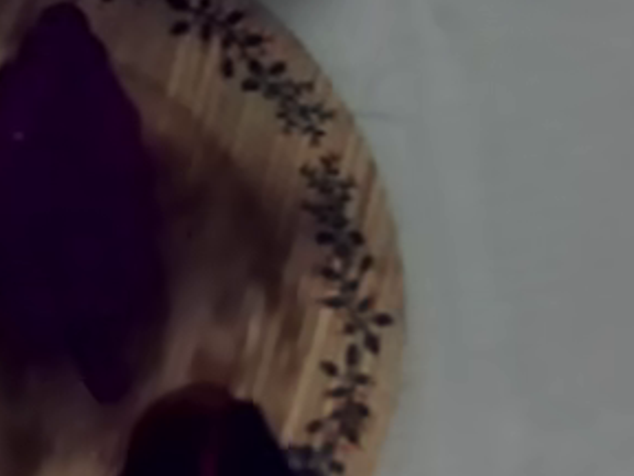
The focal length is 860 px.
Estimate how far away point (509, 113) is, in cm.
34.5
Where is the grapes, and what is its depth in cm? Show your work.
Location: (64, 190)
Edges: (41, 16), (71, 365)
Size in pixels = sqrt((71 - 41)^2 + (365 - 16)^2) = 350 px
True size ≈ 11.4 cm
Distance = focal length * true size / size in pixels = 860 * 11.4 / 350 = 28.0 cm
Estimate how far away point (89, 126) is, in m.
0.261
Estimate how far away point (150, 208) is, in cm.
26.9
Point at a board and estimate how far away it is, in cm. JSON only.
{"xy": [348, 256], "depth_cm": 31.8}
